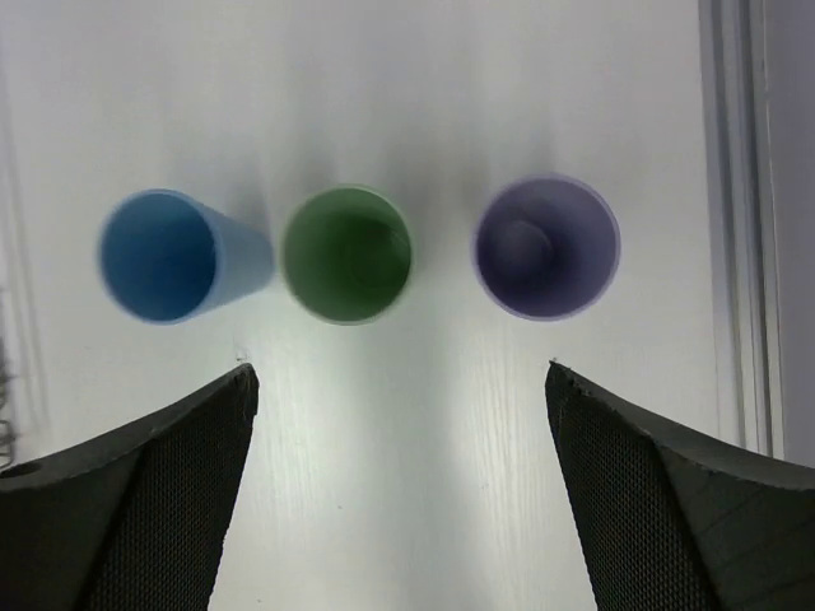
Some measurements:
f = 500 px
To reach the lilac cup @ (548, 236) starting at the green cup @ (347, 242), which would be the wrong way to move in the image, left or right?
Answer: Left
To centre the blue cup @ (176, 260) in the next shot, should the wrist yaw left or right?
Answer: Left
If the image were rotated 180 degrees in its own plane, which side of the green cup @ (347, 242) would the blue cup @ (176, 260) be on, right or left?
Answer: Right
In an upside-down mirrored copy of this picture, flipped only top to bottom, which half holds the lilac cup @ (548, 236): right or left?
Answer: Right
